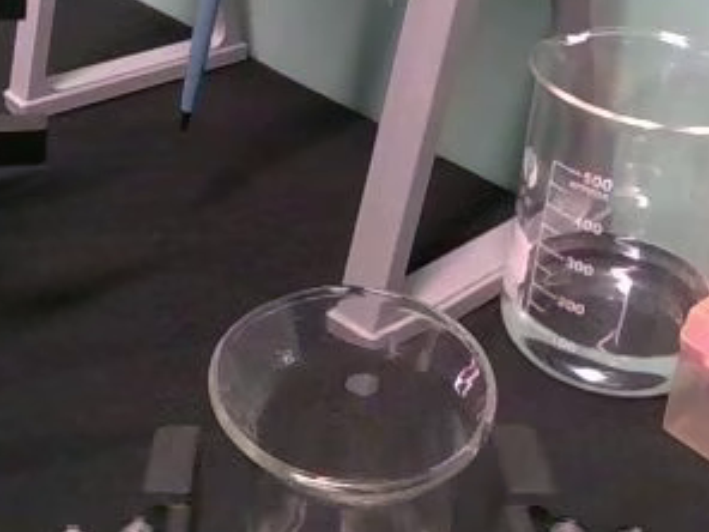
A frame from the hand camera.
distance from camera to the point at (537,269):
36.3 centimetres
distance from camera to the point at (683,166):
31.6 centimetres
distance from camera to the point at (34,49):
51.0 centimetres
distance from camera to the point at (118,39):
64.6 centimetres
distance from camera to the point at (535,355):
38.1 centimetres
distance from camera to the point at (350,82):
56.9 centimetres
